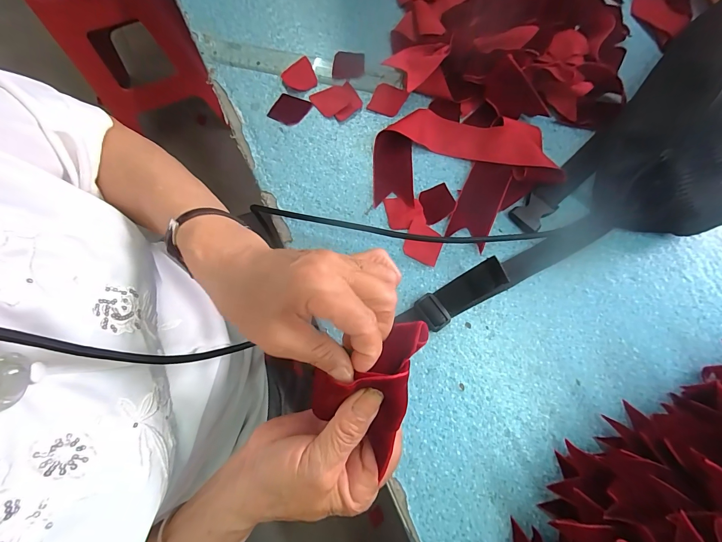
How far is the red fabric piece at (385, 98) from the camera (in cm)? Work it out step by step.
Edges: (394, 86), (381, 114)
True size ≈ 3.2 cm
Apparent size = √((394 - 381)² + (114 - 86)²) = 31 px
Focal length ≈ 330 px
Depth = focal length · true size / apparent size = 330 · 3.2 / 31 = 34.1 cm
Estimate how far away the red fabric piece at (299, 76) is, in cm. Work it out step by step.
Edges: (283, 84), (313, 68)
True size ≈ 3.6 cm
Apparent size = √((313 - 283)² + (84 - 68)²) = 34 px
Depth = focal length · true size / apparent size = 330 · 3.6 / 34 = 34.9 cm
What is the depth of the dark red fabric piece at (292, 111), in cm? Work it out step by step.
Edges: (274, 103), (304, 116)
True size ≈ 3.4 cm
Apparent size = √((304 - 274)² + (116 - 103)²) = 33 px
Depth = focal length · true size / apparent size = 330 · 3.4 / 33 = 34.0 cm
